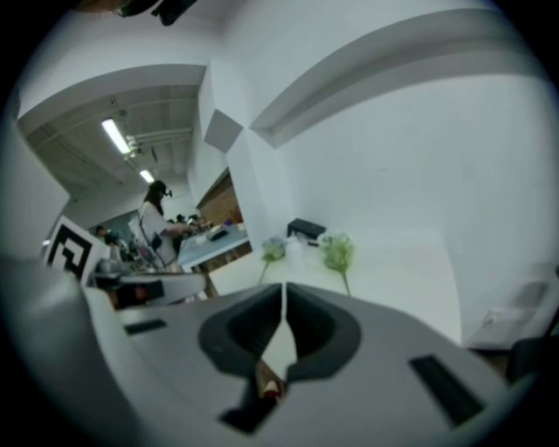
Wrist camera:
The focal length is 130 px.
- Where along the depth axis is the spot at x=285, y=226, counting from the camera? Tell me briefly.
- The depth is 86.8 cm.
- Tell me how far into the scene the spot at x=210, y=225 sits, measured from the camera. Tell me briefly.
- That's 362.1 cm.
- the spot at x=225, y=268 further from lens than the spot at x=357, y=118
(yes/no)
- Yes
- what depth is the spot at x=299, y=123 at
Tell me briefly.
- Somewhere near 62.1 cm.
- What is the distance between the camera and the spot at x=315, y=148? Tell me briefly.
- 60.8 cm or so.
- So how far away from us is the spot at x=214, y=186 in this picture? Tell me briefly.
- Looks like 198.9 cm.
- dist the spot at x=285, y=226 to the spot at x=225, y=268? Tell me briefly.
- 45.1 cm
